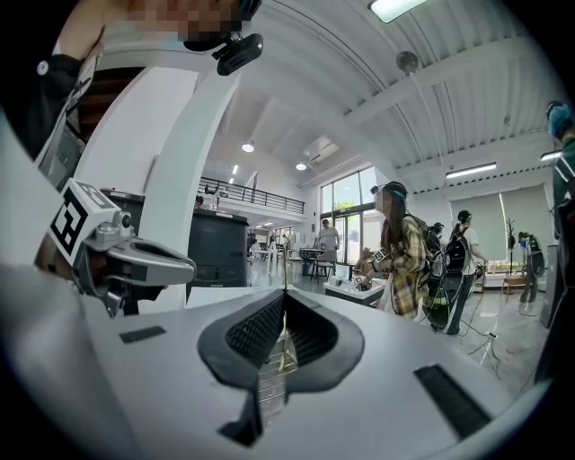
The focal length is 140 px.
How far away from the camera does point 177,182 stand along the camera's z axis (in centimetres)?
53.5

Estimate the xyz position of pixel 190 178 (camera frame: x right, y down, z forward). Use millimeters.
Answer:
(-484, -236, 574)

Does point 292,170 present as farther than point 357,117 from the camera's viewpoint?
Yes

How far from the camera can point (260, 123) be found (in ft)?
14.850

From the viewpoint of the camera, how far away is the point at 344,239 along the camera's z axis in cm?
577.4

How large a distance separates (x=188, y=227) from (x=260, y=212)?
5942 millimetres

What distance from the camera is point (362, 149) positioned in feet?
6.124

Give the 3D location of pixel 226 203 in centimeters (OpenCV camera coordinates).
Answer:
(-276.5, -101.8, 591.7)

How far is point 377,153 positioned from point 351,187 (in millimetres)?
4028

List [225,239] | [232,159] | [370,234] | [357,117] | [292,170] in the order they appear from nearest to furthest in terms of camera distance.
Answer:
[225,239] < [357,117] < [370,234] < [232,159] < [292,170]

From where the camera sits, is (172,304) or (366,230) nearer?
(172,304)

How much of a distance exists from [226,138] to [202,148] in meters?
6.329

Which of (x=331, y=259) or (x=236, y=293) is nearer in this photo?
(x=236, y=293)

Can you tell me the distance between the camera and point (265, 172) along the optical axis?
257.77 inches

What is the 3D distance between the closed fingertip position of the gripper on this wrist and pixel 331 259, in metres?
3.034

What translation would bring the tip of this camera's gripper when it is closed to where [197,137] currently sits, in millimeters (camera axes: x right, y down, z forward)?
(-483, -533, 479)

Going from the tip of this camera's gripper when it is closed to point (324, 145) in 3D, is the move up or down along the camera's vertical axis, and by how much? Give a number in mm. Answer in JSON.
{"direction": "up", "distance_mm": 3431}

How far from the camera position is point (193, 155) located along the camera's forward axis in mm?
580

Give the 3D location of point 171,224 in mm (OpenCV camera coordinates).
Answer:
(-537, -6, 518)

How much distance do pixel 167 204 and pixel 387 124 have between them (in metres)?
2.639

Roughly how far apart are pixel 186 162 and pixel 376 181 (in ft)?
18.542

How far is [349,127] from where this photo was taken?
1.508 metres

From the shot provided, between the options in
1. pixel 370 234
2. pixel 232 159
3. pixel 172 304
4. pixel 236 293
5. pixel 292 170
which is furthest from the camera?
pixel 292 170

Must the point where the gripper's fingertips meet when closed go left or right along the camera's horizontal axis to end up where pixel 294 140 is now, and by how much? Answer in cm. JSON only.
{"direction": "right", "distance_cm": 33.0}

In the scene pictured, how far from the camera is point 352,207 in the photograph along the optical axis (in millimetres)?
5610

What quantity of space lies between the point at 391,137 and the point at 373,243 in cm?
404.9

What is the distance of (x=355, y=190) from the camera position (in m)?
5.567
